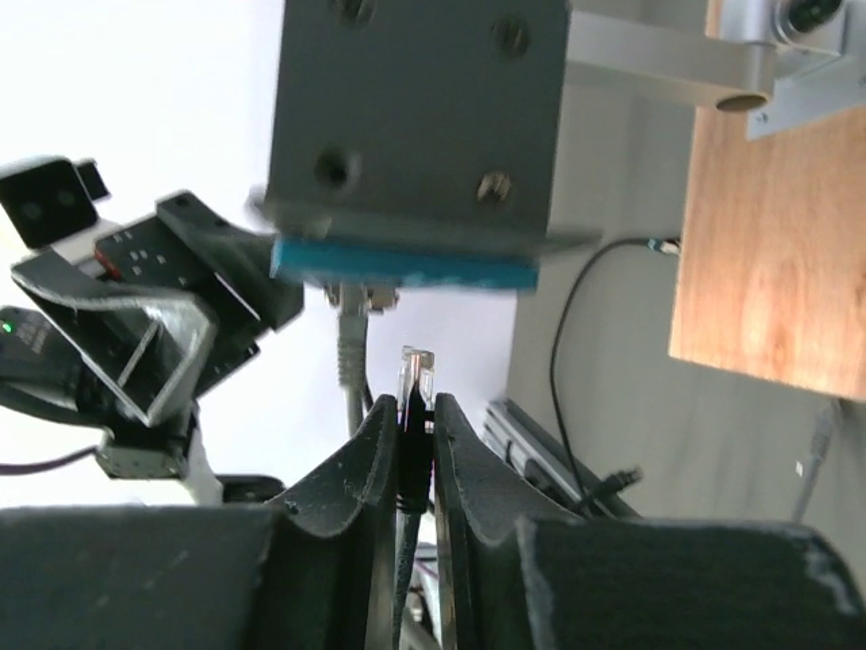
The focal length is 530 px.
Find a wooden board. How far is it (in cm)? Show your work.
Position in the image: (771, 287)
Edge pixels: (767, 138), (767, 378)
Size in the image = 378 - 138 = 240 px
Physical size ≈ 17.0 cm
Depth = focal length × physical size / size in the image = 530 × 17.0 / 240 = 37.5 cm
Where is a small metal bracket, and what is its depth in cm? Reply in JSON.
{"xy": [813, 94], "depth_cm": 33.7}
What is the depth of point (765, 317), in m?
0.37
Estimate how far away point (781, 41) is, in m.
0.31
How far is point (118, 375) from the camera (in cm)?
24.9
